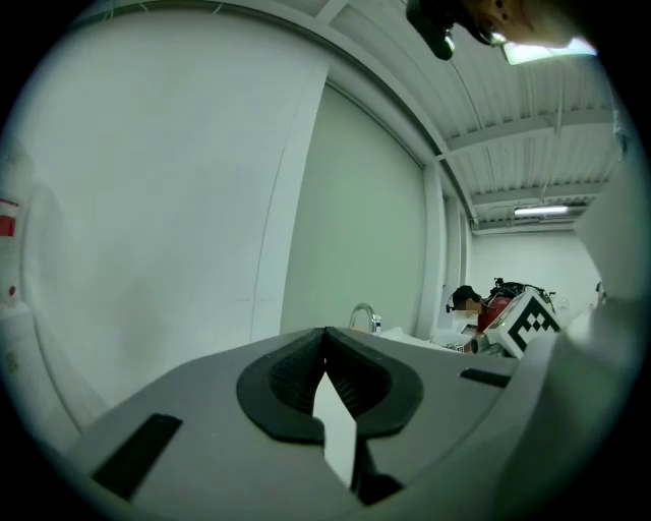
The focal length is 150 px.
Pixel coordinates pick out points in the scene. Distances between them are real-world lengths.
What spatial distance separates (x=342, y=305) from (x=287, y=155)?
2.383 ft

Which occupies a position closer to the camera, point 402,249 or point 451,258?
point 402,249

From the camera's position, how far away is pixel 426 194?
1.456 meters

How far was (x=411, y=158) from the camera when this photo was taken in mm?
1323

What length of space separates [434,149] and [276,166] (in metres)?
1.911

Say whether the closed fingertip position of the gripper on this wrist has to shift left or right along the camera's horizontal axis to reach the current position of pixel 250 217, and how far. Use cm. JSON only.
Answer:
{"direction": "left", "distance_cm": 22.4}

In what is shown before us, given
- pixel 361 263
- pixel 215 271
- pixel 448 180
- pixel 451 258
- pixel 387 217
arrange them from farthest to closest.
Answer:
1. pixel 451 258
2. pixel 448 180
3. pixel 387 217
4. pixel 361 263
5. pixel 215 271

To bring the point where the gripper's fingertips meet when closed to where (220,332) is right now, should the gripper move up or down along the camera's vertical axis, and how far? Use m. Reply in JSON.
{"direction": "down", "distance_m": 0.153}

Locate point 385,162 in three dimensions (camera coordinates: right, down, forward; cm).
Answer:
(45.9, -74.8, 102.4)

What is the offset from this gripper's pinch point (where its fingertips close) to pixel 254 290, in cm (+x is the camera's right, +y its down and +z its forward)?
(-21.5, 3.9, 31.3)

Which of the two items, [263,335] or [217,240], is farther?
[263,335]

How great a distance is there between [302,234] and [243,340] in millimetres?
461

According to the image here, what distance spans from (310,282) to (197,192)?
21.08 inches

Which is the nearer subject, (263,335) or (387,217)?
(263,335)

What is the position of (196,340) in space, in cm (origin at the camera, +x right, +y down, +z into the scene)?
(-35.3, 22.4, 32.0)

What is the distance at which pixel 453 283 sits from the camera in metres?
1.907

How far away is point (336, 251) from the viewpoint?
2.501 feet

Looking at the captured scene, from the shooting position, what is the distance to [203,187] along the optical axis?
1.079ft

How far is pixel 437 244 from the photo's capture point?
1.393 metres

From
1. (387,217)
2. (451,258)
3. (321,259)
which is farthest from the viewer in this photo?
(451,258)

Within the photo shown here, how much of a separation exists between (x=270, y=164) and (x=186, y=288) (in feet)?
1.443

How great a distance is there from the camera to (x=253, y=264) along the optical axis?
16.58 inches

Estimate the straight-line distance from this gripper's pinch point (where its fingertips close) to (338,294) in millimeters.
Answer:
682

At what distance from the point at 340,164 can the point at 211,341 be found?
0.962 m

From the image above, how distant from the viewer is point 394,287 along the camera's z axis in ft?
3.549

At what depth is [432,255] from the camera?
1.426 metres

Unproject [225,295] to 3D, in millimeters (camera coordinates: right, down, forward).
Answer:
(-276, 101, 375)
